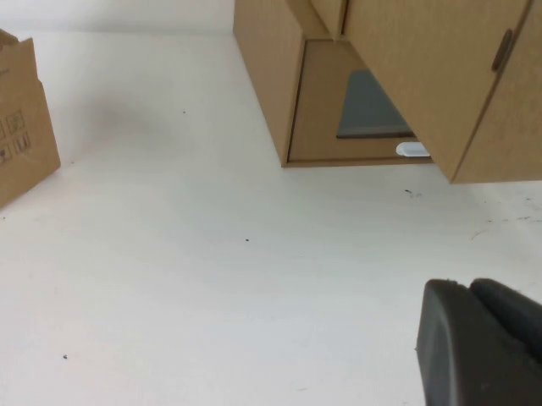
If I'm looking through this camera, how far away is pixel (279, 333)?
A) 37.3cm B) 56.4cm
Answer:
A
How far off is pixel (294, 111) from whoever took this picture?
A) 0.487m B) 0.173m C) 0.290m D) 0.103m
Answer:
A
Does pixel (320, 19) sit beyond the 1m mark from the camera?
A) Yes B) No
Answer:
B
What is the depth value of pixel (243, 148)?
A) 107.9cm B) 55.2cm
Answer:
B
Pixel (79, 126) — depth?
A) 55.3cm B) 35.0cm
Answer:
A
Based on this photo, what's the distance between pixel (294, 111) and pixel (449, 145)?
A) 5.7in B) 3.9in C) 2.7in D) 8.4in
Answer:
D
